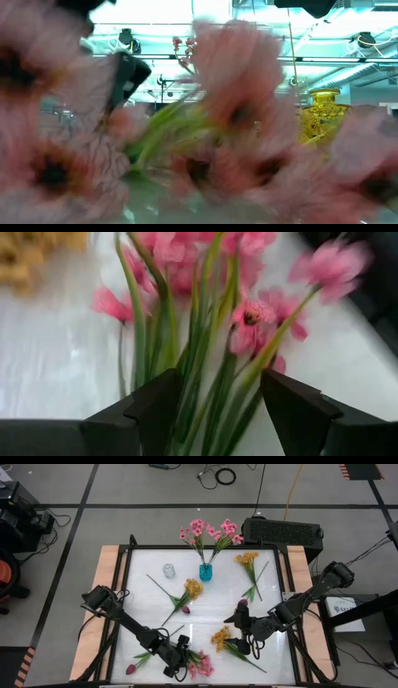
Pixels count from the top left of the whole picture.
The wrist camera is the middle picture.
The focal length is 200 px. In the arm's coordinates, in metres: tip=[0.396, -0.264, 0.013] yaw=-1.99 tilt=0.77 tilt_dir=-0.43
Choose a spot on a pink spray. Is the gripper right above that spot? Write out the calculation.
Pink spray: pixel (239, 325)
Where the gripper would land: (218, 383)
Error right in the picture ≈ 0.011 m
Error up in the picture ≈ 0.029 m
Picture right, in the arm's axes = (cos(yaw), sin(yaw)) = (cos(-1.99), sin(-1.99)) = (-0.407, -0.913)
Picture up, in the arm's axes = (-sin(yaw), cos(yaw)) = (0.913, -0.407)
Move = error right * picture right + error up * picture up = 0.011 * (-0.407, -0.913) + 0.029 * (0.913, -0.407) = (0.022, -0.022) m
New position = tip + move = (0.396, -0.264) + (0.022, -0.022) = (0.418, -0.286) m
Distance to move = sqrt(0.022^2 + (-0.022)^2) = 0.031 m
Lined up (within 0.02 m)? 0.031 >= 0.02, so no
